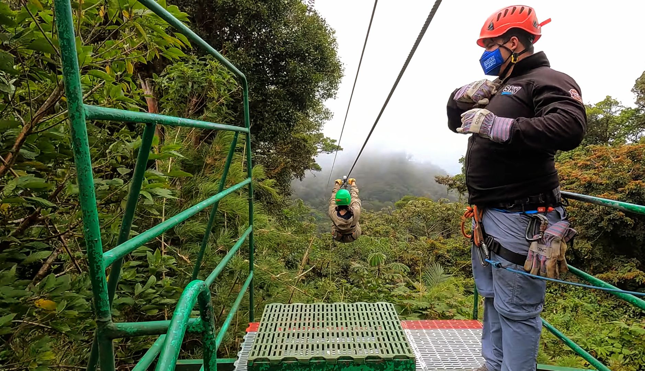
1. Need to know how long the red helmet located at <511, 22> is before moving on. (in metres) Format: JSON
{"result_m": 0.31}
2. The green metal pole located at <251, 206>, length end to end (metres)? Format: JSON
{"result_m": 1.54}
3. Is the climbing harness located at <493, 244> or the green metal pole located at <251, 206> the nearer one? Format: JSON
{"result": "climbing harness"}
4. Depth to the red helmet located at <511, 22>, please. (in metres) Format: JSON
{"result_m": 1.87}
